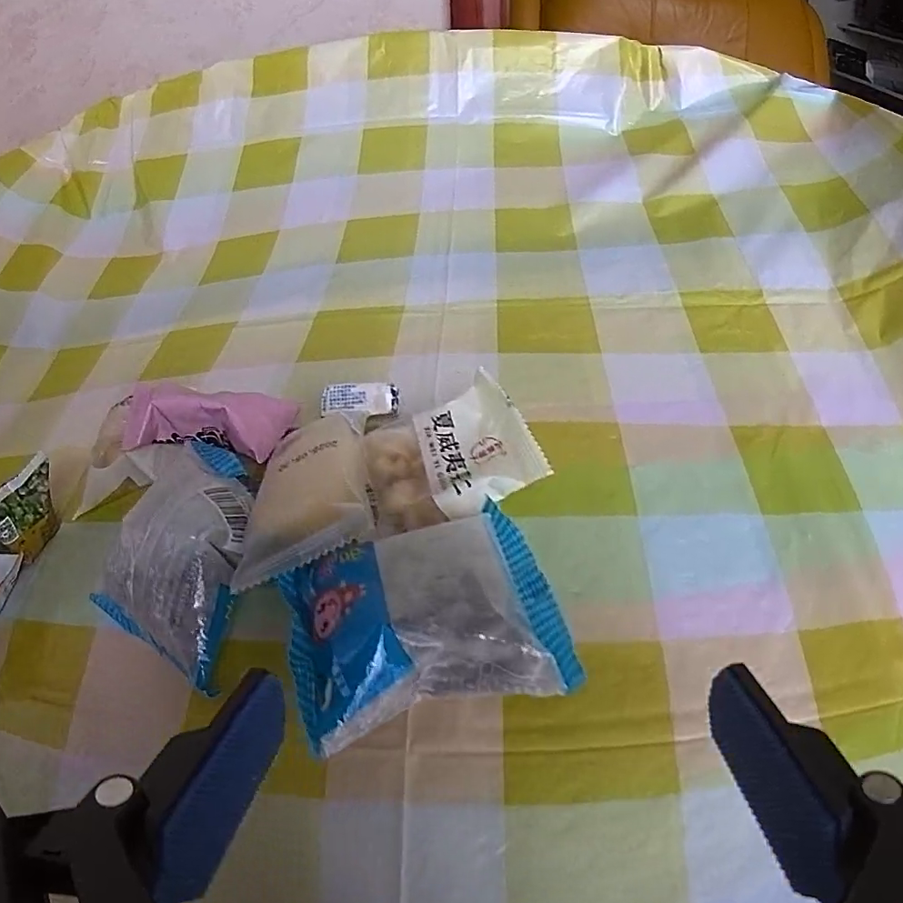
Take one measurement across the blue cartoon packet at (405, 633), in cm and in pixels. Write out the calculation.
Physical span ≈ 8.2 cm
Edge pixels: (291, 669), (550, 590)
Span in the image = √((550 - 291)² + (669 - 590)²) = 271 px
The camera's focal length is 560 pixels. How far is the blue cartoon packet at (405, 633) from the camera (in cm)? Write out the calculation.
Distance = focal length × physical span / span in the image = 560 × 8.2 / 271 = 16.9 cm
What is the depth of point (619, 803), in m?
0.156
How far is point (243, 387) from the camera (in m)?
0.280
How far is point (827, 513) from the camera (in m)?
0.223
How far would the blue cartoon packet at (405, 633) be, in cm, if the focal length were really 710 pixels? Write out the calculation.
Distance = focal length × physical span / span in the image = 710 × 8.2 / 271 = 21.5 cm
